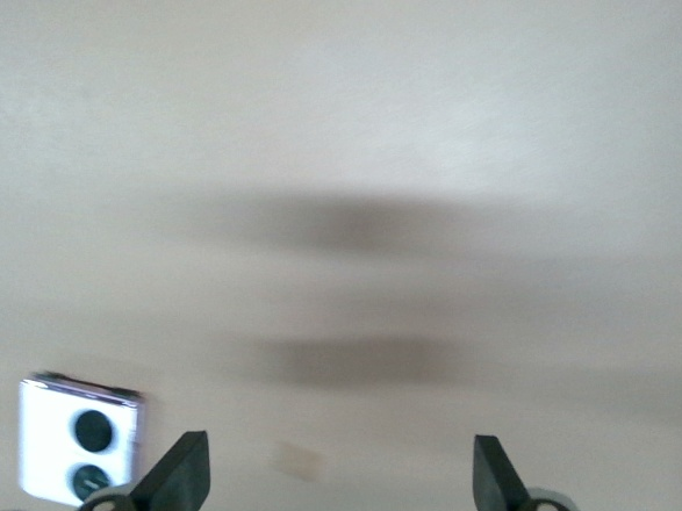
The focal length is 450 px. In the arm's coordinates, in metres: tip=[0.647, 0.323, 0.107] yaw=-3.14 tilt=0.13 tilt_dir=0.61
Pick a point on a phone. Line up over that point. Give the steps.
Phone: at (81, 426)
Where the gripper would land: (374, 343)
Gap right in the picture ~ -0.194 m
Gap up in the picture ~ -0.060 m
Picture right, in the arm's axes = (cos(yaw), sin(yaw)) = (cos(-3.14), sin(-3.14)) = (-1.000, -0.002)
Picture up, in the arm's axes = (-sin(yaw), cos(yaw)) = (0.002, -1.000)
Move = gap right * picture right + gap up * picture up = -0.194 * (-1.000, -0.002) + (-0.060) * (0.002, -1.000) = (0.194, 0.060) m
Goal = tip + move = (0.647, 0.323) + (0.194, 0.060) = (0.841, 0.383) m
Length of the move = sqrt(0.194**2 + 0.060**2) = 0.203 m
Lined up already (within 0.02 m)? 0.203 >= 0.02, so no
